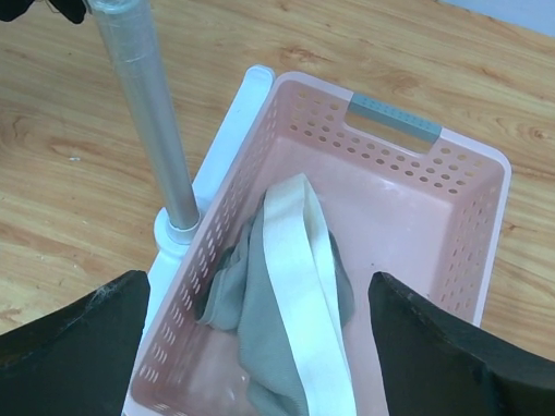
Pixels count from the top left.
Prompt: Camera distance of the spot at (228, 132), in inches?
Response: 17.5 in

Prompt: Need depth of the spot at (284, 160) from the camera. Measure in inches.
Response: 18.1 in

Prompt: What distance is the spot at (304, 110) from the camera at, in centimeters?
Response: 42.3 cm

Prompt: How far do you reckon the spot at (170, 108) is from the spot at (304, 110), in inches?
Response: 7.6 in

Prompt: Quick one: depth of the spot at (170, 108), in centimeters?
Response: 25.1 cm

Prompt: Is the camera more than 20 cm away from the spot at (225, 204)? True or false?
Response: true

